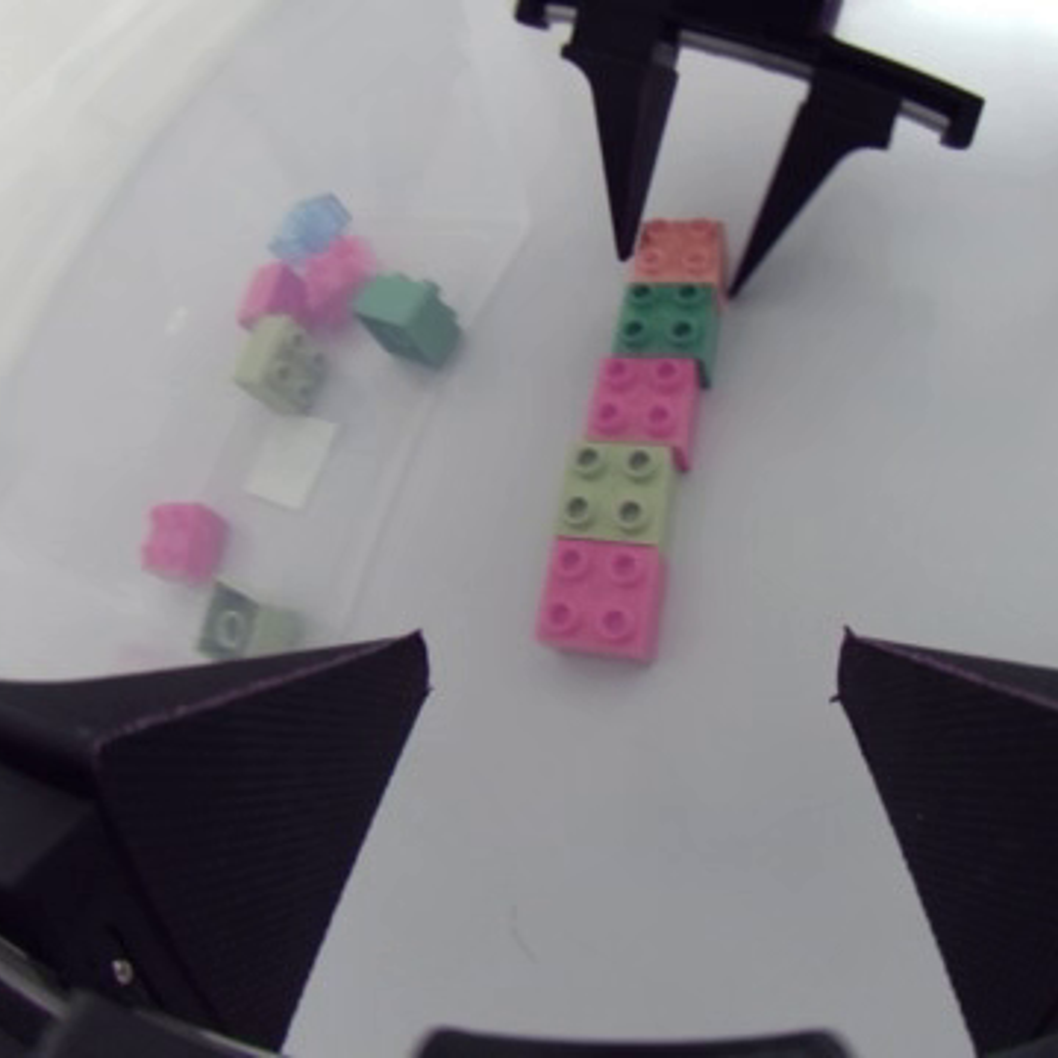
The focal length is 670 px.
> Depth reading at the green end brick near (668, 310)?
(a) 0.225m
(b) 0.333m
(a)
> Depth reading at the pink brick near (603, 598)?
(a) 0.032m
(b) 0.058m
(c) 0.104m
(d) 0.187m
(d)
> From this photo, how wide is the pink brick near (603, 598)?
(a) 0.021m
(b) 0.033m
(c) 0.013m
(b)
